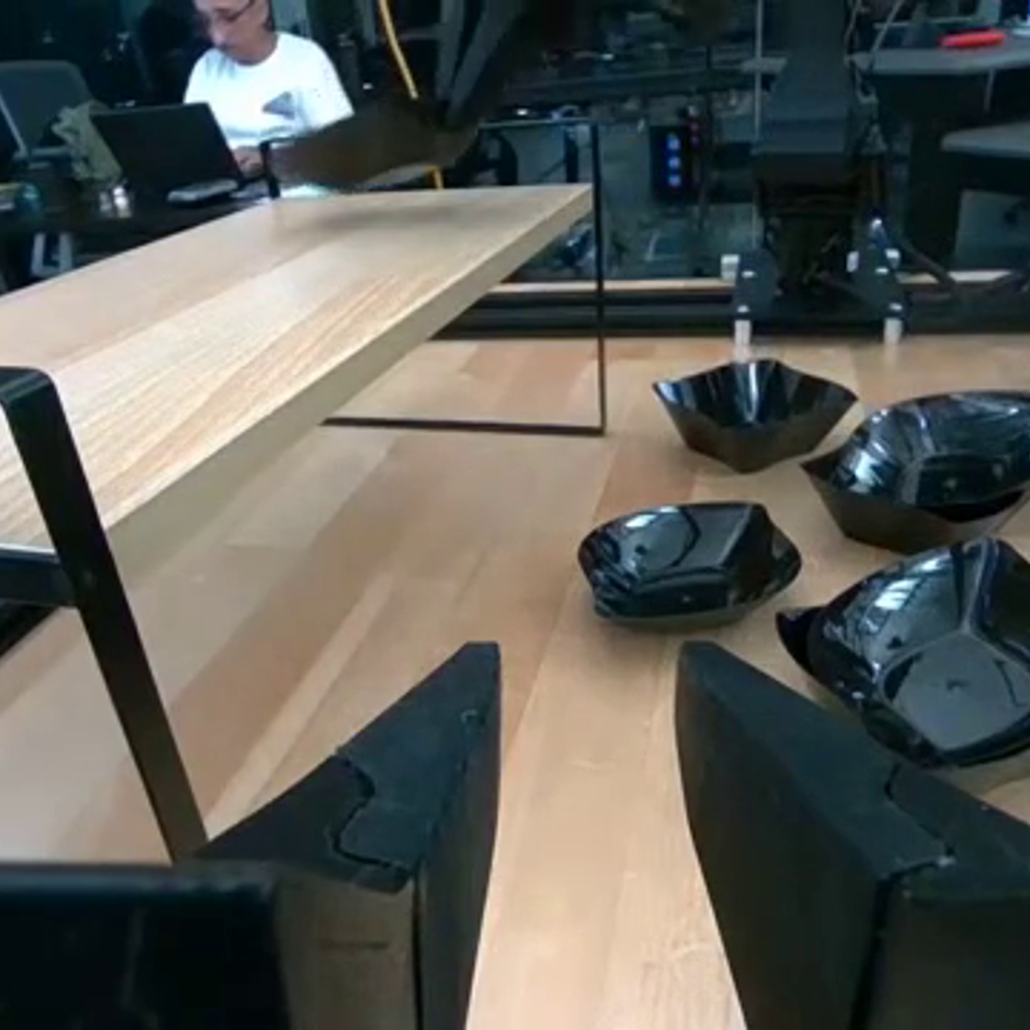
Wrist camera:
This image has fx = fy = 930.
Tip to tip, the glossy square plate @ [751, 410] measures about 0.090m.
